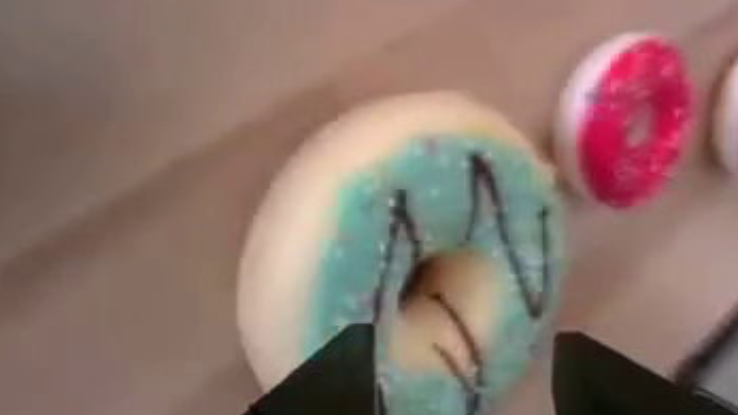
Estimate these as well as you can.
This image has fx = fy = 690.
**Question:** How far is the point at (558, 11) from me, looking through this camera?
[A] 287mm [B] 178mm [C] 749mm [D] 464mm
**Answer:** B

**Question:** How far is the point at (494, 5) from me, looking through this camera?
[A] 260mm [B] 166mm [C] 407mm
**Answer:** B

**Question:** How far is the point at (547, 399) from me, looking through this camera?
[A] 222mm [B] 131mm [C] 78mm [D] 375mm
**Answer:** A

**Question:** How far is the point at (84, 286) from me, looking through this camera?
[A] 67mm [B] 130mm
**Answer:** B

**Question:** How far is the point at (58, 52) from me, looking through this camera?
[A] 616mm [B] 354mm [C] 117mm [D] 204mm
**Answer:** C

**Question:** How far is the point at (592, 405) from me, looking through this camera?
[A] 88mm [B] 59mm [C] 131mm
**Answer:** A

